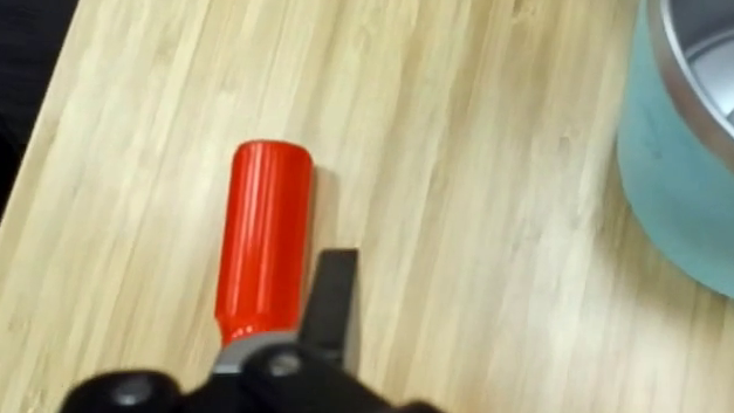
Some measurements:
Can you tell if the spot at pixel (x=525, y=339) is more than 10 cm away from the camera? Yes.
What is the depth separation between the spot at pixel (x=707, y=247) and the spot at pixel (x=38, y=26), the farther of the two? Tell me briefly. The spot at pixel (x=38, y=26) sits 104.5 cm further back.
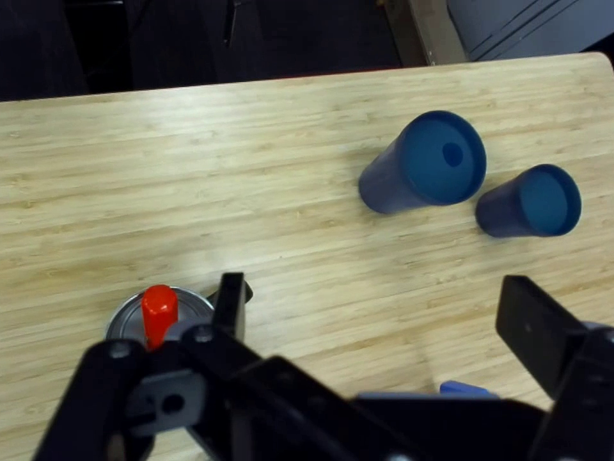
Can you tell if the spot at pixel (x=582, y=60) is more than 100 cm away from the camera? No.
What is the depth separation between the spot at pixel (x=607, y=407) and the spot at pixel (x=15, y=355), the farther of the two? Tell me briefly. The spot at pixel (x=15, y=355) sits 30.6 cm further back.
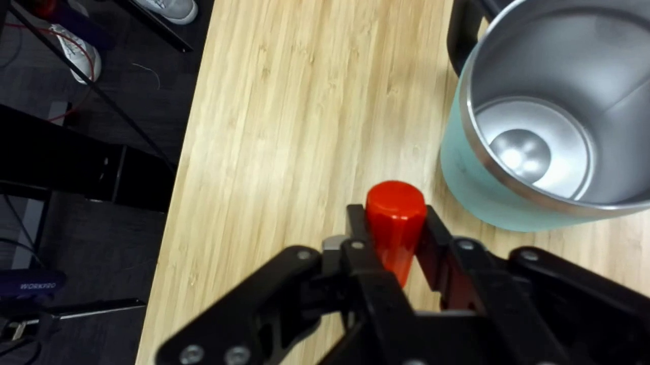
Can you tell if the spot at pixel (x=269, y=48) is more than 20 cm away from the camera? Yes.
